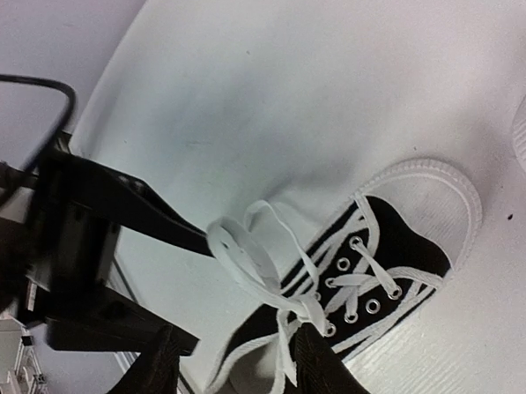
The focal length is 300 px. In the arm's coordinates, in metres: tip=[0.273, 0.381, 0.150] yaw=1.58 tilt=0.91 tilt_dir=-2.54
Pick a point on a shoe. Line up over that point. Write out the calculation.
Shoe: pixel (396, 241)
Where the gripper would land: (330, 300)
Error right in the picture ~ 0.038 m
Error up in the picture ~ 0.033 m
Picture right, in the arm's axes = (cos(yaw), sin(yaw)) = (cos(1.58), sin(1.58)) = (-0.009, 1.000)
Picture up, in the arm's axes = (-sin(yaw), cos(yaw)) = (-1.000, -0.009)
Move = error right * picture right + error up * picture up = 0.038 * (-0.009, 1.000) + 0.033 * (-1.000, -0.009) = (-0.033, 0.038) m
Target = tip + move = (0.273, 0.381) + (-0.033, 0.038) = (0.240, 0.419) m
Length of the move = sqrt((-0.033)**2 + 0.038**2) = 0.050 m
Lined up already (within 0.02 m)? 0.050 >= 0.02, so no
